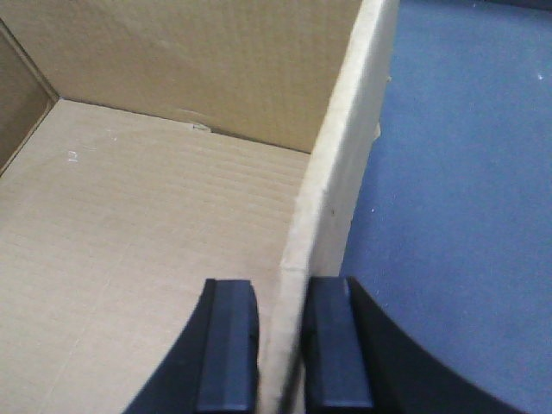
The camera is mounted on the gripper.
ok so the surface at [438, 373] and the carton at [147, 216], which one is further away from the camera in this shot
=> carton at [147, 216]
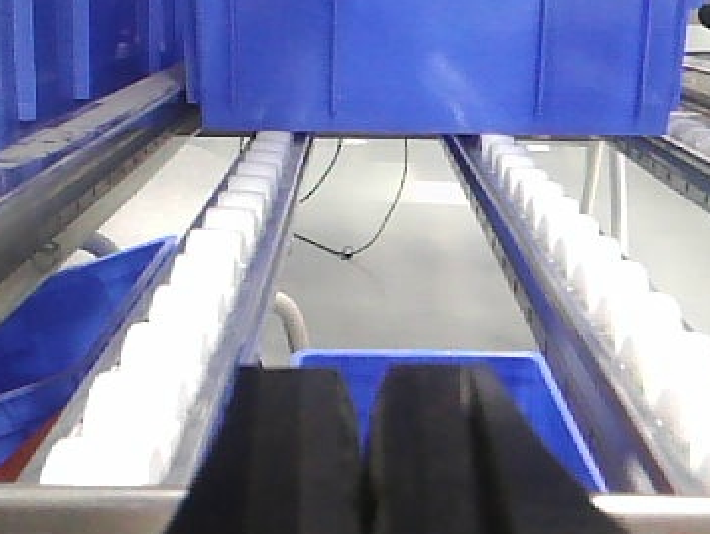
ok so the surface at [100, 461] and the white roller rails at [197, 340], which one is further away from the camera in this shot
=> white roller rails at [197, 340]
